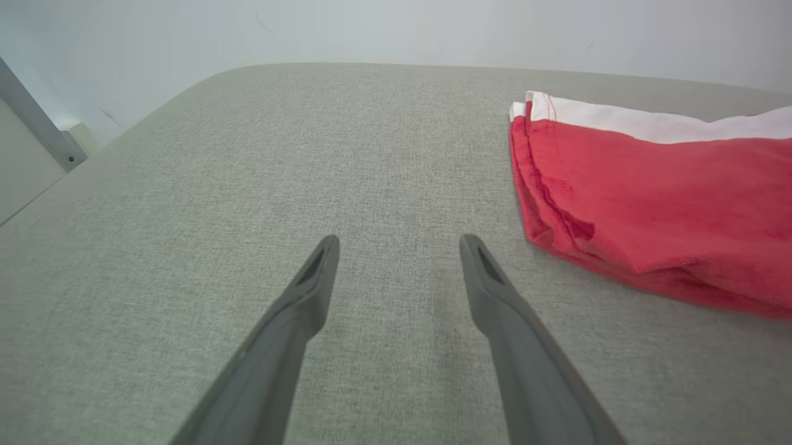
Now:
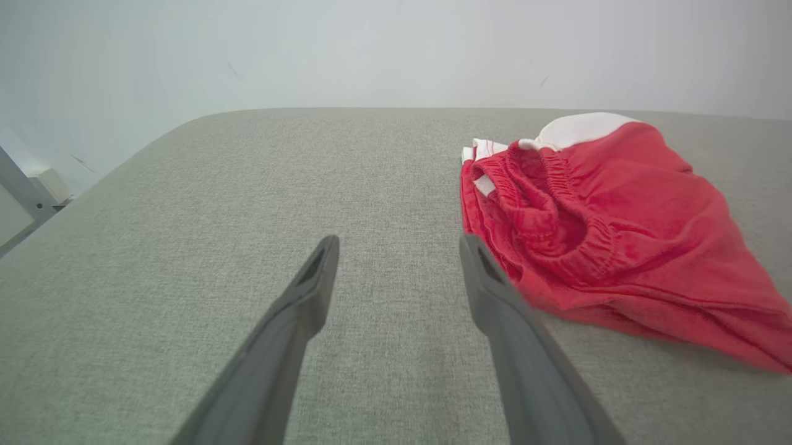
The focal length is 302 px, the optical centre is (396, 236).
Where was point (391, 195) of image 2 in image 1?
[433, 149]
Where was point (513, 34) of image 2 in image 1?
out of view
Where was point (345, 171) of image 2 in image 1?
[383, 124]
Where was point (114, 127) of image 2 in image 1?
[141, 82]
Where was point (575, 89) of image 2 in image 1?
[626, 56]
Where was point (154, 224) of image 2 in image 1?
[185, 169]
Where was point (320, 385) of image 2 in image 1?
[361, 337]
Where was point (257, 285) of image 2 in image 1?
[292, 234]
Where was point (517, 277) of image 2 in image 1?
[582, 236]
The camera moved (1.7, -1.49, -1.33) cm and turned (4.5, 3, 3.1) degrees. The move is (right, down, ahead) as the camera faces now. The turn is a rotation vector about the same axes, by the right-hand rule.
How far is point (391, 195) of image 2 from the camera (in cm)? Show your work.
Match in image 1: (433, 149)
Lens distortion: small
Corrected for the turn = (433, 149) rotated by (-4.5, -3, -3.1) degrees = (412, 173)
Disparity in y = 173 - 195 = -22 px
Pixels from centre = 173 - 236 = -63 px
Depth = (focal length · move down - pixels from centre · move ahead) / disparity = (302 · (-1.49) - (-63) · (-1.33)) / (-22) = (-449.98 - 83.79) / (-22) = -533.77 / (-22) = 24.3 cm
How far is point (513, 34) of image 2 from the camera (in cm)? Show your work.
Match in image 1: out of view, so can't triangulate
Estimated depth ≈ 52.3 cm
